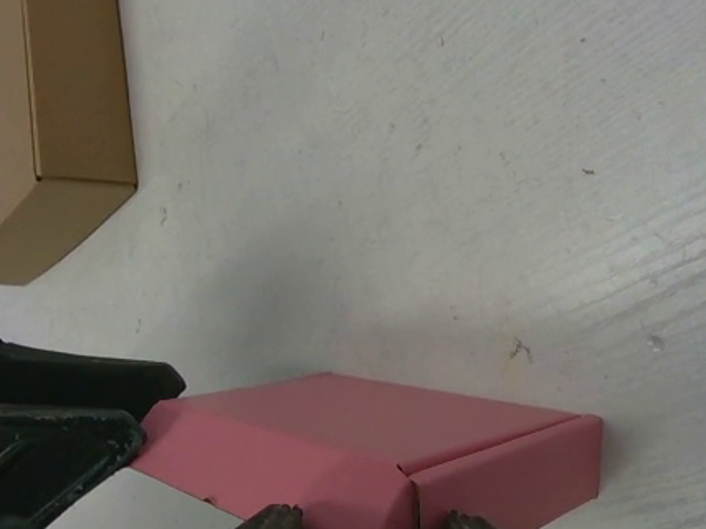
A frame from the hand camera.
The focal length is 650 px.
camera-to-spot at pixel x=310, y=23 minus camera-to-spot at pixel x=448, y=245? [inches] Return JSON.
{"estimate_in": 2.3}
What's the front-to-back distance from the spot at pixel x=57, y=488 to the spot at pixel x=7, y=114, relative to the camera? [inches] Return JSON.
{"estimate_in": 8.7}
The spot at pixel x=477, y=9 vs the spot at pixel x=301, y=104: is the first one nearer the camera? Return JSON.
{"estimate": true}
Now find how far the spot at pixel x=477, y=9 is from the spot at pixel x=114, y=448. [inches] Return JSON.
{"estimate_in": 7.3}
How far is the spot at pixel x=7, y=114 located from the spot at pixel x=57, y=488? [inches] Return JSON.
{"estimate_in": 12.0}
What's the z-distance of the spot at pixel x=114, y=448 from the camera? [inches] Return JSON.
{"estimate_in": 8.0}
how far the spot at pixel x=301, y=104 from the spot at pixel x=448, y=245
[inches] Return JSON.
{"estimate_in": 4.3}
